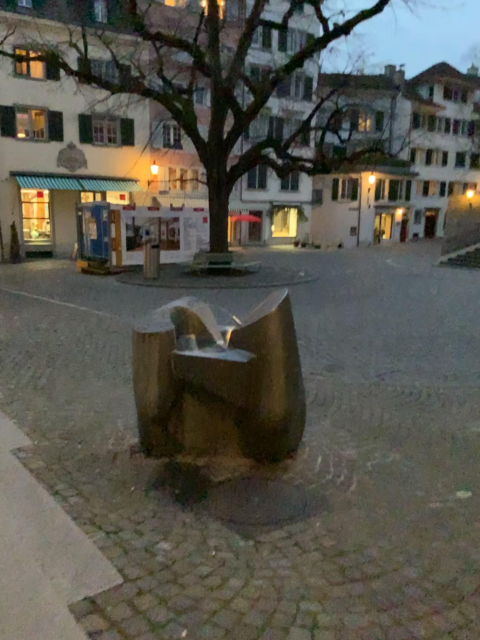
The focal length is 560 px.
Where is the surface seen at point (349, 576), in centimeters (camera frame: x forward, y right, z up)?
(248, 48, -113)

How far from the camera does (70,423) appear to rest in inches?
174

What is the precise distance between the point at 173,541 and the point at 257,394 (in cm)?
120

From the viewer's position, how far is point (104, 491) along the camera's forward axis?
128 inches

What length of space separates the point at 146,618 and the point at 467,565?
4.94 feet

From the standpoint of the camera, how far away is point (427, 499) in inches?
133

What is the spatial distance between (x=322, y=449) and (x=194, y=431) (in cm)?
102

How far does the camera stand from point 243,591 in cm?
232

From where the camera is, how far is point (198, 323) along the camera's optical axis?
4.19 m

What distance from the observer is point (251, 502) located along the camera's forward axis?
3.28 meters

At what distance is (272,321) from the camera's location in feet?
12.2

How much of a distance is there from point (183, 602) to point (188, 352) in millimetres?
1758

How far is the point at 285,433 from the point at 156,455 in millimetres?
911

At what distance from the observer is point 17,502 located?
9.60 ft

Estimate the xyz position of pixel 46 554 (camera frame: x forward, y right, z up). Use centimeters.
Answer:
(246, -84, -102)

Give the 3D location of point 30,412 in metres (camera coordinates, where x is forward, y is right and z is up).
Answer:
(4.54, -1.69, -0.75)

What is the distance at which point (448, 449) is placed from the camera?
422 cm

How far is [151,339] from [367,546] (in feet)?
6.19
